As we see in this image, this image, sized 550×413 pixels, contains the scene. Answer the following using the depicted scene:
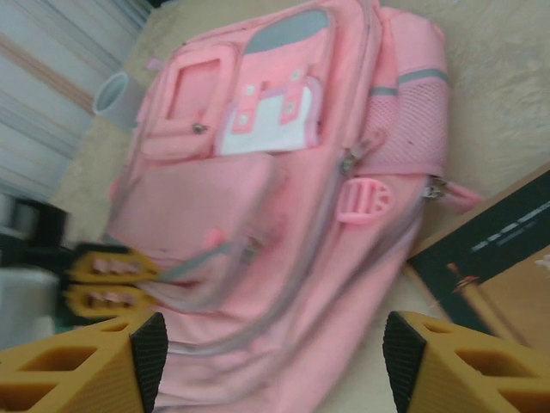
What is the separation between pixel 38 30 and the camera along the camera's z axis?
624 millimetres

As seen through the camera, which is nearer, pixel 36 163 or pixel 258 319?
pixel 258 319

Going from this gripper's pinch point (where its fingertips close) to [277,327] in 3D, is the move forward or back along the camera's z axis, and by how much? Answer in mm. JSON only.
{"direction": "forward", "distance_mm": 128}

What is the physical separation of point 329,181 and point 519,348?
196mm

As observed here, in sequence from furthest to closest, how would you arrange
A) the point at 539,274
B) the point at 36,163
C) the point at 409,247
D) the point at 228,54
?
the point at 36,163 > the point at 228,54 > the point at 409,247 > the point at 539,274

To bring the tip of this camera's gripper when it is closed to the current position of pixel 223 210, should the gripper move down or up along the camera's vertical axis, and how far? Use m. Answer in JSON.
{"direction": "up", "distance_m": 0.029}

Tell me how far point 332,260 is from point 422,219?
8.2cm

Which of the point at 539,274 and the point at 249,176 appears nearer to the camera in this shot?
the point at 539,274

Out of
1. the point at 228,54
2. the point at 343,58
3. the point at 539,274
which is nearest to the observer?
the point at 539,274

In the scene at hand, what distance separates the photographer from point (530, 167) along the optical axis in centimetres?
24.3

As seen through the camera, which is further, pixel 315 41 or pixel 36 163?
pixel 36 163

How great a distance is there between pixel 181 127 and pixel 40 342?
1.115 ft

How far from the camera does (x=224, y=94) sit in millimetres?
367

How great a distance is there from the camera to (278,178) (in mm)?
263

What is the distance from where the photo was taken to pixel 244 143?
1.017ft

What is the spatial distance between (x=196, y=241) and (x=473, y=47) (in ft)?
0.98

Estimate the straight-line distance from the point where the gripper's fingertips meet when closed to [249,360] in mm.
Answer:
150

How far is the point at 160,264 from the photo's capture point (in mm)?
264

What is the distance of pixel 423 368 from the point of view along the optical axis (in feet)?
0.23

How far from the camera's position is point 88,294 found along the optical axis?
0.23m

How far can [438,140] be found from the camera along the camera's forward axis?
249 millimetres

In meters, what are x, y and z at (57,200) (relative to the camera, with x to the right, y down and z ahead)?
(-0.391, -0.006, 0.609)

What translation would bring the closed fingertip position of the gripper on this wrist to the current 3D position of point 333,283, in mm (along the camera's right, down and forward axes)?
(39, 18, 129)

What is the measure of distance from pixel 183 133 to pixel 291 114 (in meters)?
0.15

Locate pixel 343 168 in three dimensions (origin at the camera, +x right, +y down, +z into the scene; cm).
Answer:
(5.5, -2.8, 26.3)

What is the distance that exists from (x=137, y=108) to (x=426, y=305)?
449 millimetres

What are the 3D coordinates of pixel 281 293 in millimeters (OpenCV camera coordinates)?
(6, 59, 223)
